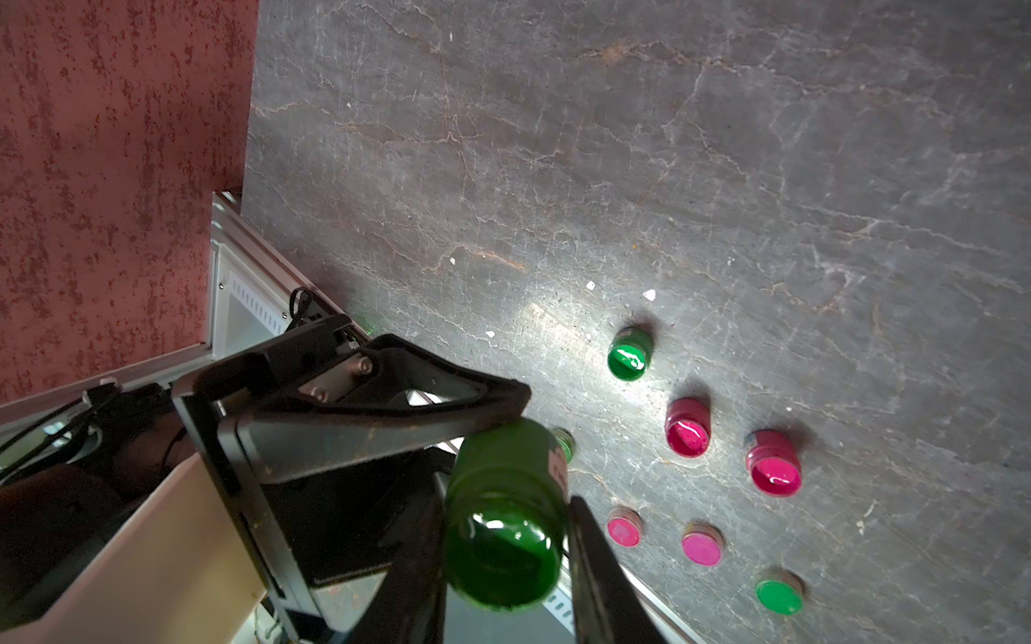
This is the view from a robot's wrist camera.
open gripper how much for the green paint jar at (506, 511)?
Around 2.9 cm
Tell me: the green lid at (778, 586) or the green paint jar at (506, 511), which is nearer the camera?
The green paint jar
